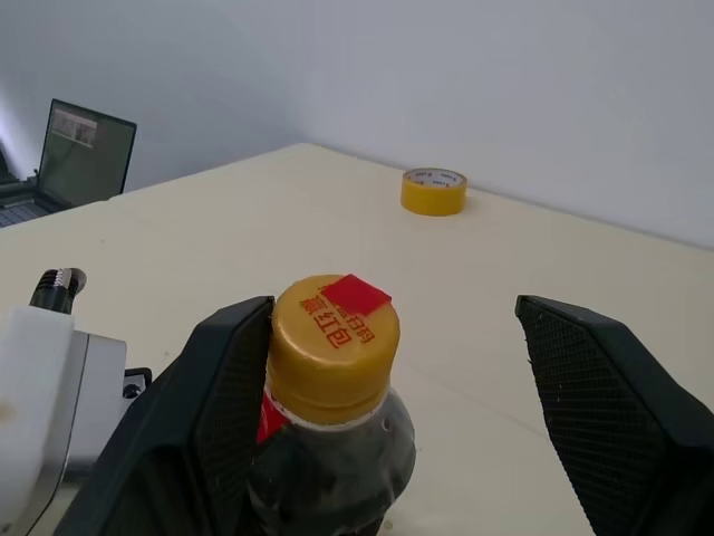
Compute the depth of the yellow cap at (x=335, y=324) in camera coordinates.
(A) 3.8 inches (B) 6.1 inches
(A) 3.8 inches
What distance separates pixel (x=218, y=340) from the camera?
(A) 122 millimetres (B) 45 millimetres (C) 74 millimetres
(C) 74 millimetres
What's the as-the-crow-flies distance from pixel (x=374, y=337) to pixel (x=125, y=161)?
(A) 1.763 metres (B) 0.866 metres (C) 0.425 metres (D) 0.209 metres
(B) 0.866 metres
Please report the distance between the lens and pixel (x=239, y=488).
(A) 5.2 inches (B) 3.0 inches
(B) 3.0 inches
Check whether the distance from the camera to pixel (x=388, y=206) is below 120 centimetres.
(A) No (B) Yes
(B) Yes
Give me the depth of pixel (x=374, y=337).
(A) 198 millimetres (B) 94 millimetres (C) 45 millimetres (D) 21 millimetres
(B) 94 millimetres
